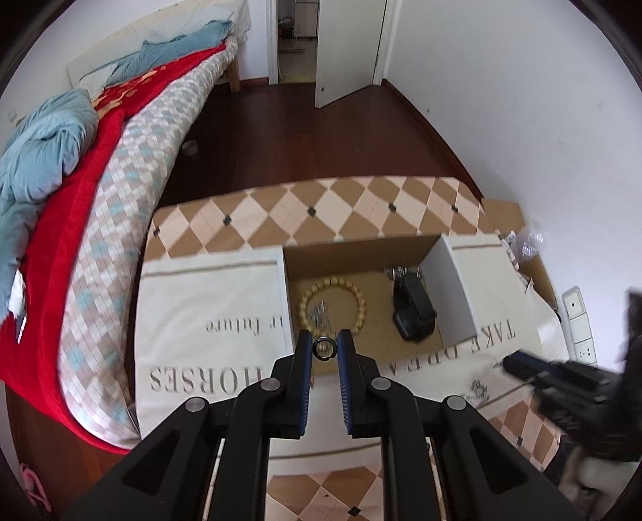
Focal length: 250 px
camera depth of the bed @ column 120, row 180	0.34 m.
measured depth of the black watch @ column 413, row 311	0.23 m.
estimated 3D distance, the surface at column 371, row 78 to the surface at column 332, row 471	2.31 m.
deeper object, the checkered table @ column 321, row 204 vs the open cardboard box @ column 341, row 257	The checkered table.
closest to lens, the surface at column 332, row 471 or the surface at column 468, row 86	The surface at column 332, row 471.
